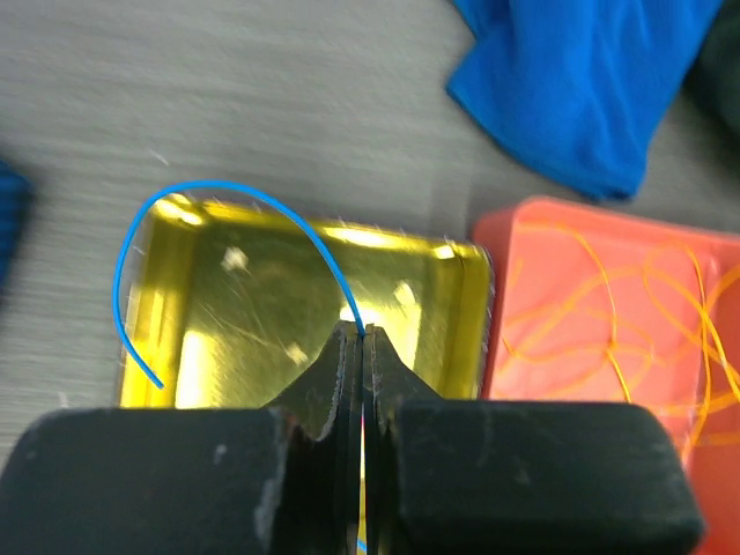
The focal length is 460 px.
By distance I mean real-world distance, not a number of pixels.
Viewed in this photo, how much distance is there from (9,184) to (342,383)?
0.725 feet

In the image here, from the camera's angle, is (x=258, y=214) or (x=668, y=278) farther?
(x=668, y=278)

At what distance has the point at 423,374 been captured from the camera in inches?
10.81

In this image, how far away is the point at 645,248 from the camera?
0.295 metres

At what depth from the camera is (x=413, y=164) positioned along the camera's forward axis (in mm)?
274

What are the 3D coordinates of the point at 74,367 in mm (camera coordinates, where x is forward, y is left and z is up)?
(249, 164, -48)

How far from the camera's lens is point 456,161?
278mm

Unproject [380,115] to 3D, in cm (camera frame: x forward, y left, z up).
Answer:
(27.0, -0.6, 9.8)

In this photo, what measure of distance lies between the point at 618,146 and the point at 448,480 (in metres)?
0.296

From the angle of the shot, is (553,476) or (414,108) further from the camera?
(414,108)

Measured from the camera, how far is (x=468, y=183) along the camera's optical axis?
280mm

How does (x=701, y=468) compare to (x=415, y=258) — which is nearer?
(x=415, y=258)

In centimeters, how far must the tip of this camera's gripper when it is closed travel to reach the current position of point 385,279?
12.3

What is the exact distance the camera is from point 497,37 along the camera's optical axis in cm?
25.2

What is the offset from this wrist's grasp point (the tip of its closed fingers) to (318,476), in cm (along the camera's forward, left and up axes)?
(-10.1, 0.2, -0.3)

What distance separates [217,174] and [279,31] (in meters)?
0.090

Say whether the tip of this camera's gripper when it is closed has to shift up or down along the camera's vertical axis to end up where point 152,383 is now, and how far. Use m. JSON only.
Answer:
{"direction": "down", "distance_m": 0.037}

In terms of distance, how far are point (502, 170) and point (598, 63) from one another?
77 millimetres

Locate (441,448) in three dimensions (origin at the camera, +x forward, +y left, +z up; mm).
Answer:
(32, -5, -12)

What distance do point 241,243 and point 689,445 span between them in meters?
0.324

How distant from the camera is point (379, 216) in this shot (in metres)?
0.272

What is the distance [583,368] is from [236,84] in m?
0.276

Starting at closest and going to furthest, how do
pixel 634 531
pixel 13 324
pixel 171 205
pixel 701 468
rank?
pixel 634 531 < pixel 171 205 < pixel 13 324 < pixel 701 468

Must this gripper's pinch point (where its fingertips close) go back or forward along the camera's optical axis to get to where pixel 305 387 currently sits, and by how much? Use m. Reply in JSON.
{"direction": "back", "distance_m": 0.059}

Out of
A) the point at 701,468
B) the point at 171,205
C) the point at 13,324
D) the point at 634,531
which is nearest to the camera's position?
the point at 634,531

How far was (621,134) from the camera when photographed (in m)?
0.271

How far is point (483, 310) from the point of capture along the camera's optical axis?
0.754 ft
